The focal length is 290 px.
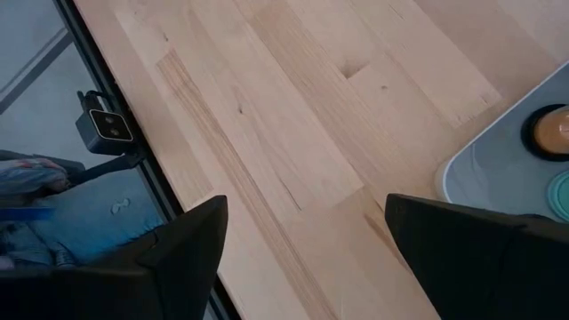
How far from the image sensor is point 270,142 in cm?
31.4

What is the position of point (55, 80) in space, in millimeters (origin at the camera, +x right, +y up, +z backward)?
(-1183, 409, -1487)

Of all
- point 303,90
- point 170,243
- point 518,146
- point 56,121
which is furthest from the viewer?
point 56,121

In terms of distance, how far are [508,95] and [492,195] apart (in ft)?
0.288

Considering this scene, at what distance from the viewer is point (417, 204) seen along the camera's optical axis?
87 millimetres

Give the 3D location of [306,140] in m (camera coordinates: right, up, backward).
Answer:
(0.024, 0.019, -0.302)

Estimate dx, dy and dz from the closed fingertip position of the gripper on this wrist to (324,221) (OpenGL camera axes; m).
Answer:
(0.030, -0.044, -0.182)

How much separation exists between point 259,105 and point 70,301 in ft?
0.961

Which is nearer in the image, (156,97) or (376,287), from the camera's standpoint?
(376,287)

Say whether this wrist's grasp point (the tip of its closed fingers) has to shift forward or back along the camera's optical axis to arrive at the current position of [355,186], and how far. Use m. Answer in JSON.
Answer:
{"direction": "forward", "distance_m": 0.175}

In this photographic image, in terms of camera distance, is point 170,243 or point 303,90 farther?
point 303,90

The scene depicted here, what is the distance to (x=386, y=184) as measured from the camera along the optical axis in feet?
0.903

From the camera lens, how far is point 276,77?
31.7 cm

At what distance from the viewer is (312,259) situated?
11.50 inches

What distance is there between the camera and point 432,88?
0.881ft

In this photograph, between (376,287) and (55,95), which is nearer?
(376,287)

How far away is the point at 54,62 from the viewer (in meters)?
1.498

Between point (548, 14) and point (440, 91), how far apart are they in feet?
0.335

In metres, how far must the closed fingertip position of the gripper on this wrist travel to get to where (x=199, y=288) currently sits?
0.048

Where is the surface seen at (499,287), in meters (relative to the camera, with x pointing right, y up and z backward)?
(0.044, -0.026, -0.059)

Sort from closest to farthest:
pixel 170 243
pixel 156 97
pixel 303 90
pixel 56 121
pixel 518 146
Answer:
1. pixel 170 243
2. pixel 518 146
3. pixel 303 90
4. pixel 156 97
5. pixel 56 121

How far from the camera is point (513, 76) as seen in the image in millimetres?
249

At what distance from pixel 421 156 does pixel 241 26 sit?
0.243 metres

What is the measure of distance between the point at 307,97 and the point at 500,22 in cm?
18.4

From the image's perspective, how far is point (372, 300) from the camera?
272mm

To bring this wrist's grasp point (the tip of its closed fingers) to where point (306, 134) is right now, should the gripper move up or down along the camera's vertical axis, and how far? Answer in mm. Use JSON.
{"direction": "up", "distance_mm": 44}
